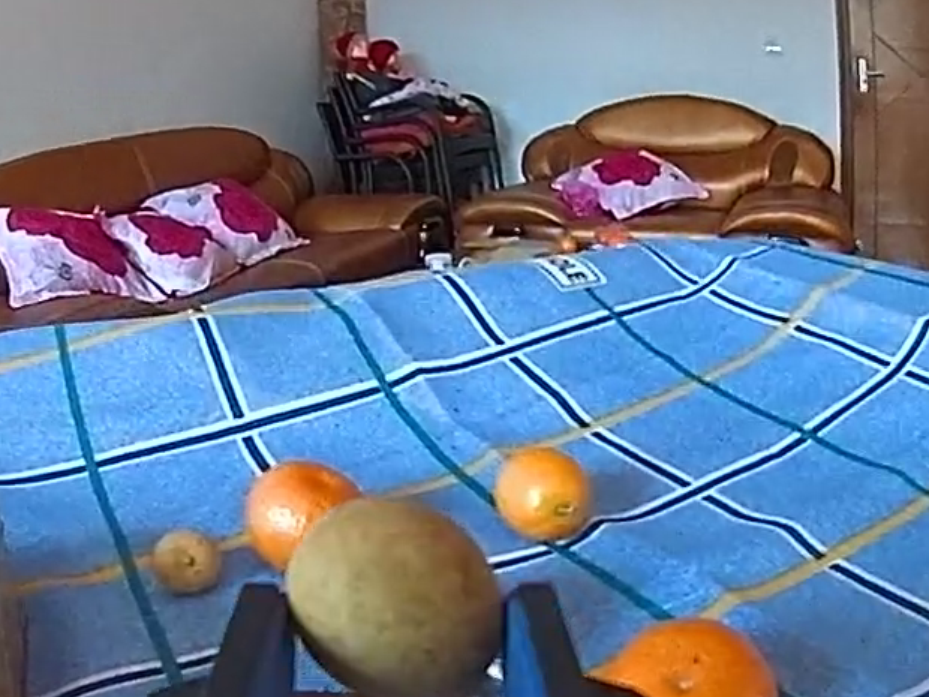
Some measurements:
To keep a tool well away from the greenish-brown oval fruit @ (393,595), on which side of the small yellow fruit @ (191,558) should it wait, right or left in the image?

left

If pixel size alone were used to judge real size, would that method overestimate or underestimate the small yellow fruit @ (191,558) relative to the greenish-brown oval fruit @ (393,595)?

underestimate

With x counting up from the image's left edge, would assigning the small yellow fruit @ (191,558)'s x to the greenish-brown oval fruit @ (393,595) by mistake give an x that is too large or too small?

too small

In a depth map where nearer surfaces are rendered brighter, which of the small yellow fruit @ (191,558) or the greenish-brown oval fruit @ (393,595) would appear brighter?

the greenish-brown oval fruit

